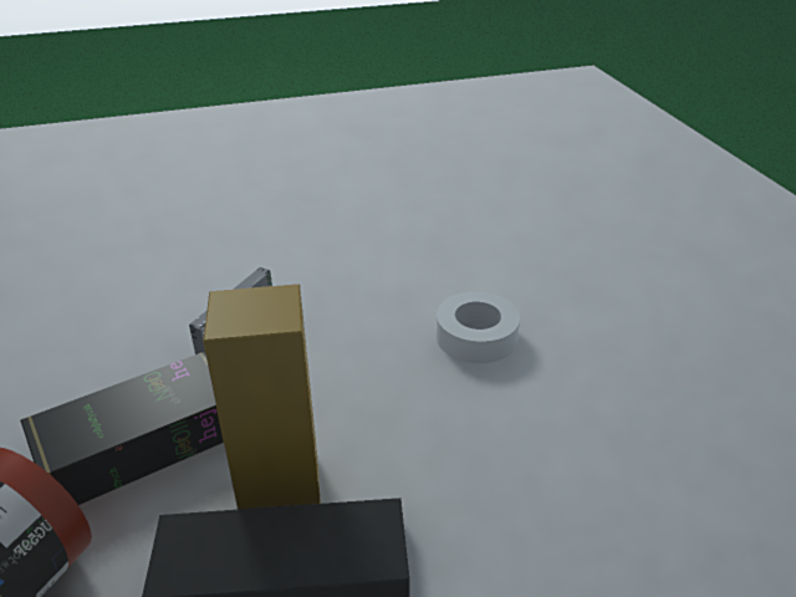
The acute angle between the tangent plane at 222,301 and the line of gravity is 90°.
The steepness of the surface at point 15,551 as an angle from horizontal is 60°.
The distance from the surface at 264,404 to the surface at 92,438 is 4.7 inches.
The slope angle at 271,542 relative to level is 0°.
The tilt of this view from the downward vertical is 54°.
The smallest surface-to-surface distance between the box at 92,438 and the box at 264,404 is 0.9 inches.
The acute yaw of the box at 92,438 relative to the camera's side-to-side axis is 33°.
